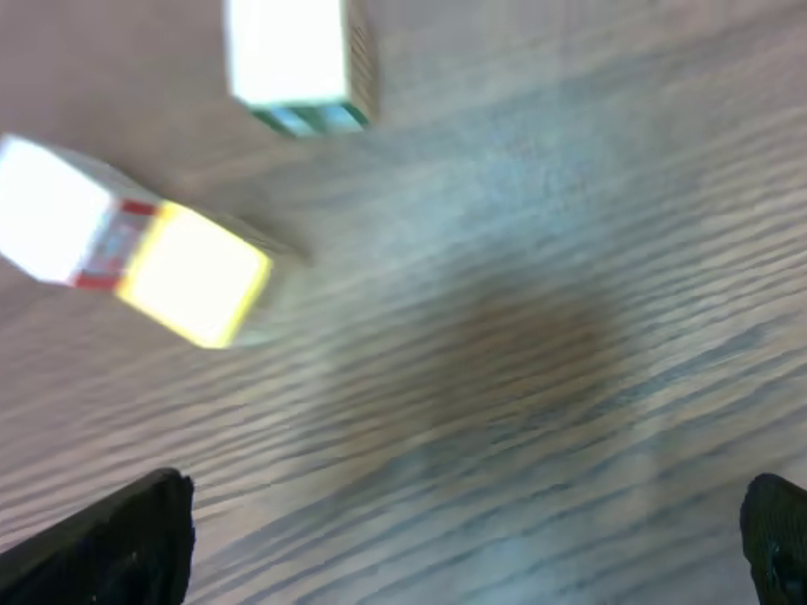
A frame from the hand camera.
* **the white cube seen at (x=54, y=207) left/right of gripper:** left
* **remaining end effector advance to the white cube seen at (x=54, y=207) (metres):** 0.071
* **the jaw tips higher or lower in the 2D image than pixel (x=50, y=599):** higher
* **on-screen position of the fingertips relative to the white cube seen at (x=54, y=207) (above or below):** below
